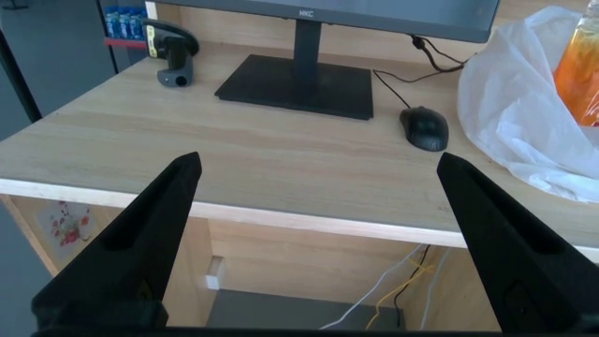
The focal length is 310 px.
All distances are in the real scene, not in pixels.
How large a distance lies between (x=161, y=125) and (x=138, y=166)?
0.266 feet

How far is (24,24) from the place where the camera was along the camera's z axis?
5.953 ft

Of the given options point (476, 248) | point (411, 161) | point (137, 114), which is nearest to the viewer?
point (476, 248)

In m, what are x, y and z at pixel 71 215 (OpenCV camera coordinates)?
(-0.301, 0.051, 0.405)

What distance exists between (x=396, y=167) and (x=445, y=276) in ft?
2.227

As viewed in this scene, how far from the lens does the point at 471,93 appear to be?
17.04 inches

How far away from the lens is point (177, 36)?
1.708ft

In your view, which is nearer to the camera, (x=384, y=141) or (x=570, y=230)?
(x=570, y=230)

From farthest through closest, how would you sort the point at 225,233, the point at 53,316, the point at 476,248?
the point at 225,233 > the point at 476,248 > the point at 53,316

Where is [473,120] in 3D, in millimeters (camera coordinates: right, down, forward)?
(226, -73, 401)

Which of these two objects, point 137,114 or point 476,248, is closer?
point 476,248

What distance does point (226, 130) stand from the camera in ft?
1.235

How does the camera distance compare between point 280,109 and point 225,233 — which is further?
point 225,233

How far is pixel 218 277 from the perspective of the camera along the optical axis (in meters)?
1.079

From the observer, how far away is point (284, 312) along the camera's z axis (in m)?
1.139

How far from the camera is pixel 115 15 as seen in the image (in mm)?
1543

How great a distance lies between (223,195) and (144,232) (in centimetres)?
20.4

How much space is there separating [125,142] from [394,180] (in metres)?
0.298

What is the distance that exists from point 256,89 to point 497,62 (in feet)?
1.091

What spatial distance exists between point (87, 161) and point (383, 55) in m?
0.560

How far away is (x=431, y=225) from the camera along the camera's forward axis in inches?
10.95

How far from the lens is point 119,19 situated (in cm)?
155.0

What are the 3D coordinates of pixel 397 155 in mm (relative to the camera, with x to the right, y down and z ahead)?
(115, -24, 363)
